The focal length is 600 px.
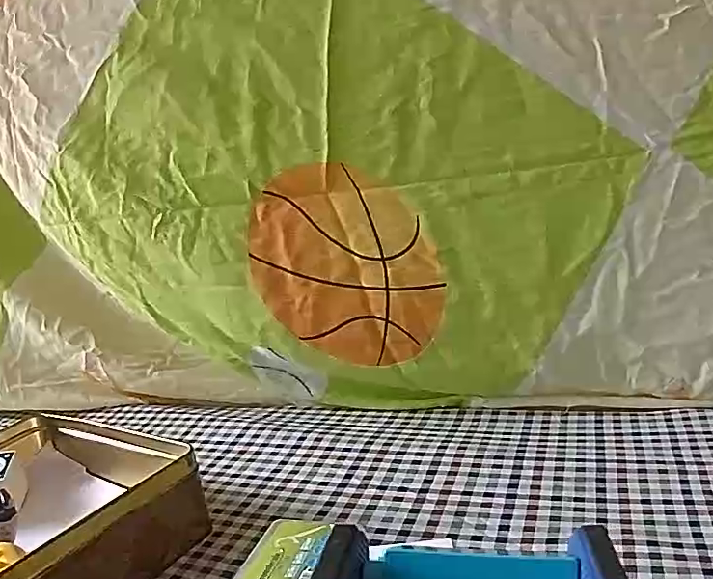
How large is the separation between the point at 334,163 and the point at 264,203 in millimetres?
63

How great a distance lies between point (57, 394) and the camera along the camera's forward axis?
0.571 meters

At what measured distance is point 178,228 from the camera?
1.586ft

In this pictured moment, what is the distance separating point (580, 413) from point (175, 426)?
0.349 meters

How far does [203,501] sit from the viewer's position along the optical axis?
12.95 inches

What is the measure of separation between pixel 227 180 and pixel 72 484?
25.9cm

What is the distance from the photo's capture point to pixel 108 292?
20.86 inches

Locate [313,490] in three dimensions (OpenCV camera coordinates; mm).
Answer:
(-31, 130, 374)

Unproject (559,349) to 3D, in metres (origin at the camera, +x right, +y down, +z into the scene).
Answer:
(0.153, 0.044, 0.430)

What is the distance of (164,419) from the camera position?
52.5 cm

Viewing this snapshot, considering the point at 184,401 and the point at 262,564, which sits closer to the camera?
the point at 262,564

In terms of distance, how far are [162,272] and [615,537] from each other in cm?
40.8

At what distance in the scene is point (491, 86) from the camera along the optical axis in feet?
1.345

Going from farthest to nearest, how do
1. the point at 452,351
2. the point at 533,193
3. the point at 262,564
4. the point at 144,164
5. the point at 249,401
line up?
the point at 249,401
the point at 144,164
the point at 452,351
the point at 533,193
the point at 262,564

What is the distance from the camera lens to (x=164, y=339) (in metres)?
0.528

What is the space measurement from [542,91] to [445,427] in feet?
0.882

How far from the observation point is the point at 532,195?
415 mm

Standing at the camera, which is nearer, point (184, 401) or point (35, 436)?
point (35, 436)

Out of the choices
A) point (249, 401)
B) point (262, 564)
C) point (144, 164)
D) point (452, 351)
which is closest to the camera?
point (262, 564)

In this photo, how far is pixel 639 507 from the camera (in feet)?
0.983

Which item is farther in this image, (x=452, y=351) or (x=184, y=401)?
(x=184, y=401)

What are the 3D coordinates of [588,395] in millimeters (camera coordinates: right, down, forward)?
(182, 81, 437)

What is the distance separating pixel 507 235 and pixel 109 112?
0.357 metres
